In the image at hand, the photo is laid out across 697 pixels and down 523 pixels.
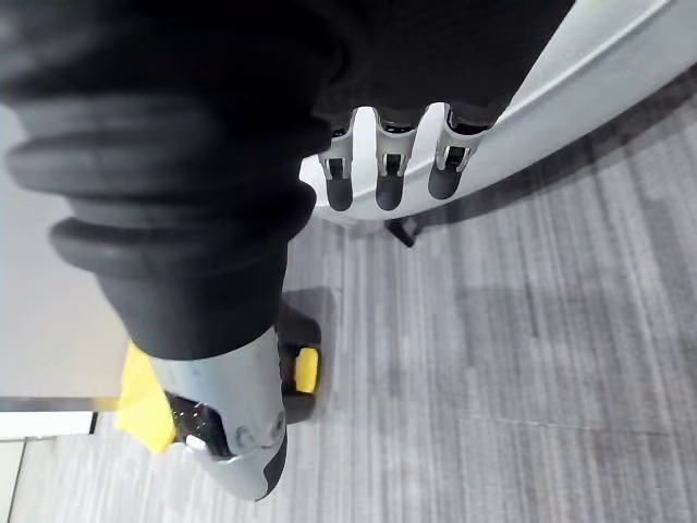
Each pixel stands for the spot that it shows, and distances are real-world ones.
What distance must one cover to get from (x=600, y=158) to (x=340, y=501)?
0.902m

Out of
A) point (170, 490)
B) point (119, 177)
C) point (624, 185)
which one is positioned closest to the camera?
point (119, 177)

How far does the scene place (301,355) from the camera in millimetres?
951

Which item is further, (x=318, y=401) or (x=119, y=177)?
(x=318, y=401)

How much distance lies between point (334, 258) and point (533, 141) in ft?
2.334

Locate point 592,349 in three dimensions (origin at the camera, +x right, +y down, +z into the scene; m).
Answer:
(0.400, 0.119, 0.519)

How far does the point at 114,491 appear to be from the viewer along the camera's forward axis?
1475 mm

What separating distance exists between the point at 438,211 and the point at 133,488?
1687 mm

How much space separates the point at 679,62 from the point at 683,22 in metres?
0.057

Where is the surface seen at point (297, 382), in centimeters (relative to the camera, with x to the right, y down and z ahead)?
(-12.0, 31.1, 93.6)

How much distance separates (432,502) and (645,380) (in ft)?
1.372

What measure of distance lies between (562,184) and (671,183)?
15.1 centimetres

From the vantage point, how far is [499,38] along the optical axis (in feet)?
0.206

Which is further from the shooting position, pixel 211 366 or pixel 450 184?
pixel 450 184

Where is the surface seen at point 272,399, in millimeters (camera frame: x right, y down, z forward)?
(-16, 30, 78)

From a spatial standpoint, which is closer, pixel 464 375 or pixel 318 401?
pixel 464 375

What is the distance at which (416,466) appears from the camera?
26.48 inches

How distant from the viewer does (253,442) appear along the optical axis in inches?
3.08

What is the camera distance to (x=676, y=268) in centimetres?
47.4

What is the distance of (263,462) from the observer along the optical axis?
8.2cm

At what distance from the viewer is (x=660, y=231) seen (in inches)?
19.55

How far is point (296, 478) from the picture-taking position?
2.995 feet

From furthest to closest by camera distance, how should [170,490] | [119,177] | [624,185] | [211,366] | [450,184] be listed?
1. [170,490]
2. [624,185]
3. [450,184]
4. [211,366]
5. [119,177]
